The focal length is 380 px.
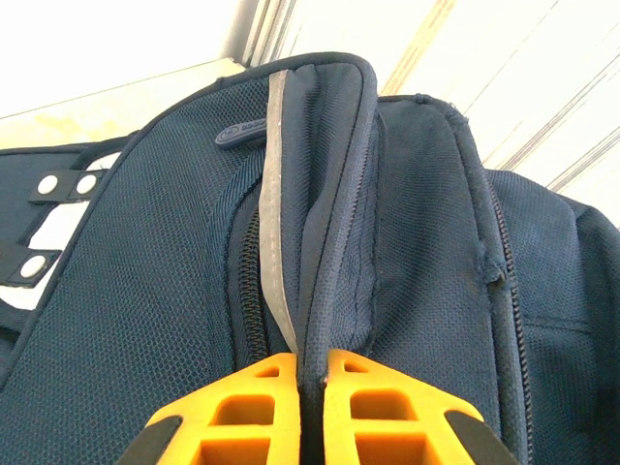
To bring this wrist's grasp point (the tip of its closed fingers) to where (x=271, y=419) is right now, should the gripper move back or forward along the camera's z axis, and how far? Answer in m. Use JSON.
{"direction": "back", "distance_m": 0.023}

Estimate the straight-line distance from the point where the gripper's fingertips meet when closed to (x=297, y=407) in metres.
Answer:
0.03

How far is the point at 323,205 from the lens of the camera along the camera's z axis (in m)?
0.10

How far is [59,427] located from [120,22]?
551 millimetres

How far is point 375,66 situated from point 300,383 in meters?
0.64

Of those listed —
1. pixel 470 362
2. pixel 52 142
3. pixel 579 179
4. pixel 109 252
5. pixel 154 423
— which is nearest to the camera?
pixel 154 423

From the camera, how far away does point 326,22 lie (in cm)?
62.7

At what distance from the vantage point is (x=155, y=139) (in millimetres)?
143

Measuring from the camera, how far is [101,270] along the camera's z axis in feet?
0.41

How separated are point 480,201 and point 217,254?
3.11 inches

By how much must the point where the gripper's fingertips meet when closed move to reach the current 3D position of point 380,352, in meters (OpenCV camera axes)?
(0.019, -0.001, 0.009)

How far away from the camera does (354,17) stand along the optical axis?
1.976 ft

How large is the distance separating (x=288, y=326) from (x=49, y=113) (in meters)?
0.48

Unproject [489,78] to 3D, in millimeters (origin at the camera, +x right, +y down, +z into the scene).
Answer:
(269, -221, 548)

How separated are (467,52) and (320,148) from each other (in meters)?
0.55

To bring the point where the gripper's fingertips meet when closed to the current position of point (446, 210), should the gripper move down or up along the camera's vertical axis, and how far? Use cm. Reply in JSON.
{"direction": "up", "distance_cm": 4.0}

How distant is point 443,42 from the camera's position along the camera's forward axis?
1.820 feet

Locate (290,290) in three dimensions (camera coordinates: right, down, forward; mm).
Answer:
(-4, 15, 92)

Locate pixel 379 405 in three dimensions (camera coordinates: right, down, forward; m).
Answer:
(0.014, 0.033, 0.072)

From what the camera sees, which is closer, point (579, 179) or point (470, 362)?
point (470, 362)

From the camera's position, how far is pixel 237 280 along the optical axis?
0.11 metres

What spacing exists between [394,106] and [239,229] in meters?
0.09

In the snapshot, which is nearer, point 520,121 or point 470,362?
point 470,362

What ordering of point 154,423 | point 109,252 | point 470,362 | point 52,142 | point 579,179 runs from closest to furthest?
point 154,423 → point 470,362 → point 109,252 → point 52,142 → point 579,179

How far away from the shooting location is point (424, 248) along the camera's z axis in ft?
0.37

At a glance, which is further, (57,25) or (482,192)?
(57,25)

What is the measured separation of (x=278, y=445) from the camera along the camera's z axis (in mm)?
55
